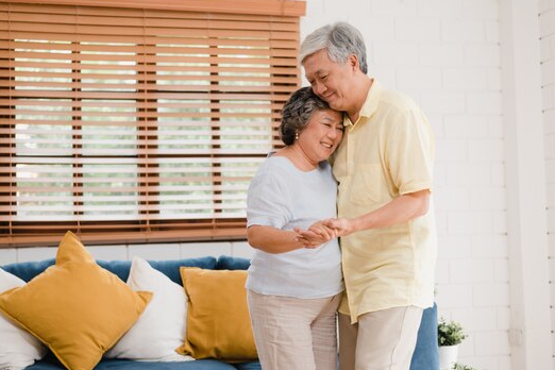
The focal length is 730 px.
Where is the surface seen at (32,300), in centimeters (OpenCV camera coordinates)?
(-108, 51, 322)

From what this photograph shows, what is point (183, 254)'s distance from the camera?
14.0 ft

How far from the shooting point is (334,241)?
8.17 feet

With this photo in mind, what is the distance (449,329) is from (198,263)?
135 cm

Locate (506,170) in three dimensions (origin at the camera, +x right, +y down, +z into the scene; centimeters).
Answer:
(147, -9, 475)

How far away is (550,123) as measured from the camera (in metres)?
4.60

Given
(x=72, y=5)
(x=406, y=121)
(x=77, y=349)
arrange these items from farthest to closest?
(x=72, y=5) → (x=77, y=349) → (x=406, y=121)

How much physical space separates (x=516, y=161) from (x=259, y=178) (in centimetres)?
272

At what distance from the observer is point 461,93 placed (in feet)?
15.6

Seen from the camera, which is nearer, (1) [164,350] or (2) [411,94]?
(1) [164,350]

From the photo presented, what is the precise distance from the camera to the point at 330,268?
7.96 feet

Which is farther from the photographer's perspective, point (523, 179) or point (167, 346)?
point (523, 179)

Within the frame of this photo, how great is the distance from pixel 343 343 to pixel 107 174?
2.15m

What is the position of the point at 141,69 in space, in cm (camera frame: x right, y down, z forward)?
(-78, -67, 423)

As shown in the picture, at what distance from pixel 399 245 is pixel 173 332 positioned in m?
1.48

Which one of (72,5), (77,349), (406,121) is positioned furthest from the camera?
(72,5)

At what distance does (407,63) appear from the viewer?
4.67 metres

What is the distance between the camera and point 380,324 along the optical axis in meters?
2.29

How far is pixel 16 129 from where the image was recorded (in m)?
4.07

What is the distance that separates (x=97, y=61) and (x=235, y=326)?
178 cm

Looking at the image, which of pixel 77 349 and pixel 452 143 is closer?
pixel 77 349

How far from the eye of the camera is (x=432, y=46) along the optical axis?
4.72m

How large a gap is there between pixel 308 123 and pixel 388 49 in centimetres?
233
